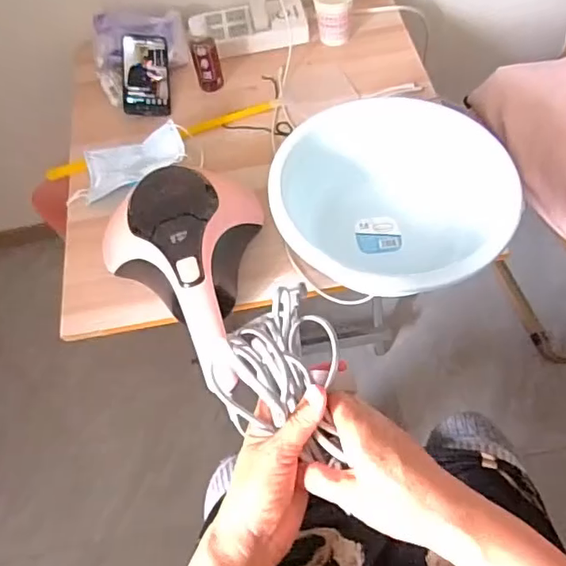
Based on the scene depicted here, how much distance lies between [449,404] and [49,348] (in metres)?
1.014

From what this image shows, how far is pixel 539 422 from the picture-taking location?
117.6cm

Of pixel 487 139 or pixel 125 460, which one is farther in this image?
pixel 125 460

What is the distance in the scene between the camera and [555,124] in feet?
2.808

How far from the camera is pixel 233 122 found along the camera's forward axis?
0.855 m

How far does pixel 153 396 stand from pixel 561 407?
93.6cm

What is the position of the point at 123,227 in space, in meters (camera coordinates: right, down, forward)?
(-0.199, -0.070, 0.649)

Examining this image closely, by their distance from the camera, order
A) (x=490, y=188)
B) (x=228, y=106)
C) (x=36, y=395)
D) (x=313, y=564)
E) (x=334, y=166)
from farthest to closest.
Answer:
(x=36, y=395) → (x=228, y=106) → (x=334, y=166) → (x=490, y=188) → (x=313, y=564)

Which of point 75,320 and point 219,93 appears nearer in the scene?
point 75,320

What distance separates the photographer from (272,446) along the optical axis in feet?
1.222

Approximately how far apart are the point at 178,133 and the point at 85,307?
11.35 inches

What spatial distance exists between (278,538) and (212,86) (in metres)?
0.751

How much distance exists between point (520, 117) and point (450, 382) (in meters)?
0.634

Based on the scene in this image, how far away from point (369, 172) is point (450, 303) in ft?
2.191

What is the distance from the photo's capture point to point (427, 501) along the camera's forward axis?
31.7 cm

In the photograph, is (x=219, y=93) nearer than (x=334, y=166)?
No

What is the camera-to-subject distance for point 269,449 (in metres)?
0.371

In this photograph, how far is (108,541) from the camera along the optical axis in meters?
1.119

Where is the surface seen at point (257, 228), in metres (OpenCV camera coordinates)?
(-0.035, -0.075, 0.716)

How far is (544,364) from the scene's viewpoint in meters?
1.192

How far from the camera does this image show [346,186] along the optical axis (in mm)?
715

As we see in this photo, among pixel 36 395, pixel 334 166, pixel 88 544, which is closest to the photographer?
pixel 334 166

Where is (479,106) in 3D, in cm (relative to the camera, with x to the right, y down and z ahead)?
(37.2, -33.4, 98.7)
